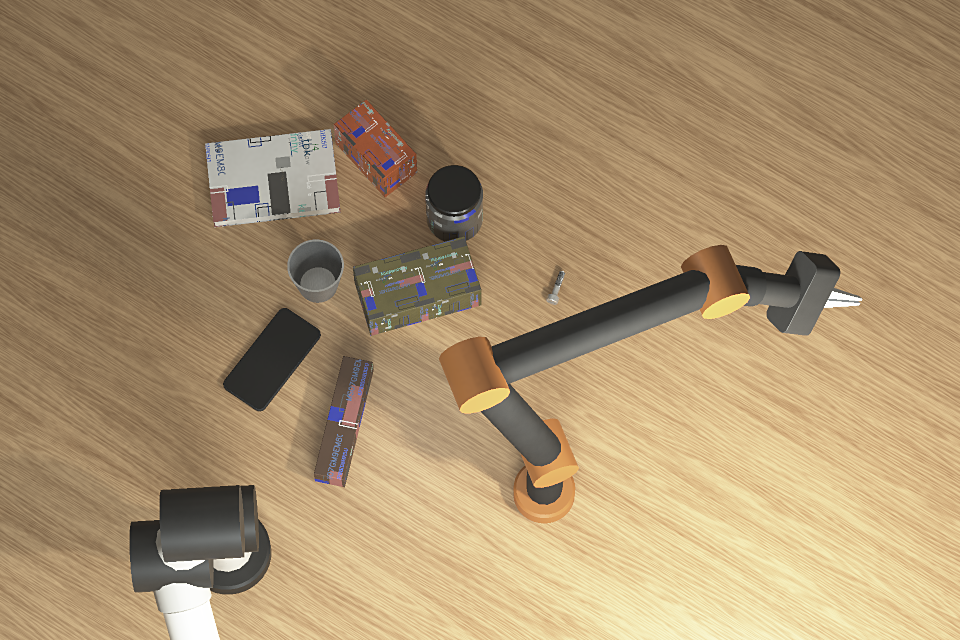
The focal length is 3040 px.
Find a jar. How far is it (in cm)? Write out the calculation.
Pixel: (454, 203)
Endpoints: (454, 165), (454, 238)
Apparent span = 238 - 165 = 73 px
True span ≈ 11.6 cm
Distance from the camera = focal length * true span / apparent span = 3040 * 11.6 / 73 = 483.1 cm
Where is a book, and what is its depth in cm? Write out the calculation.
Pixel: (272, 178)
Endpoints: (210, 185), (335, 170)
Apparent span = sqrt((335 - 210)^2 + (185 - 170)^2) = 126 px
True span ≈ 19.7 cm
Distance from the camera = focal length * true span / apparent span = 3040 * 19.7 / 126 = 475.3 cm
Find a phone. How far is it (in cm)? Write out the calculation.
Pixel: (272, 359)
Endpoints: (241, 399), (302, 319)
Apparent span = sqrt((302 - 241)^2 + (399 - 319)^2) = 101 px
True span ≈ 15.8 cm
Distance from the camera = focal length * true span / apparent span = 3040 * 15.8 / 101 = 475.6 cm
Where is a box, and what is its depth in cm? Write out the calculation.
Pixel: (343, 421)
Endpoints: (328, 483), (359, 359)
Apparent span = sqrt((359 - 328)^2 + (483 - 359)^2) = 128 px
True span ≈ 20.1 cm
Distance from the camera = focal length * true span / apparent span = 3040 * 20.1 / 128 = 477.4 cm
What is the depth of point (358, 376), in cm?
462.0
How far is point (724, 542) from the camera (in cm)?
456.3
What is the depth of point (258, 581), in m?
4.54
